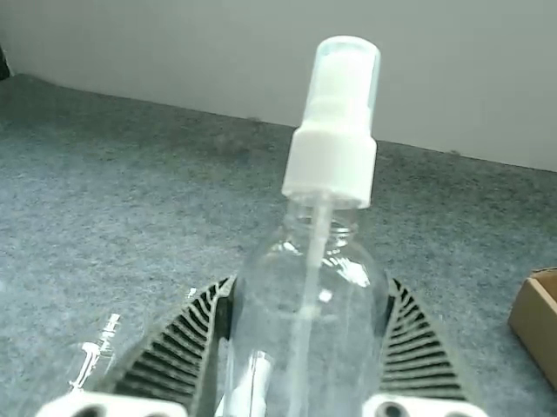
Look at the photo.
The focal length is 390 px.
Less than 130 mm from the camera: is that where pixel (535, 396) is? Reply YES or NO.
NO.

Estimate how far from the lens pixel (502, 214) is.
About 351 mm.

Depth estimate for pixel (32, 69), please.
About 639 mm.

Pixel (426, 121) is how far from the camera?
About 435 mm.

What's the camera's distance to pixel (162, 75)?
About 542 mm.

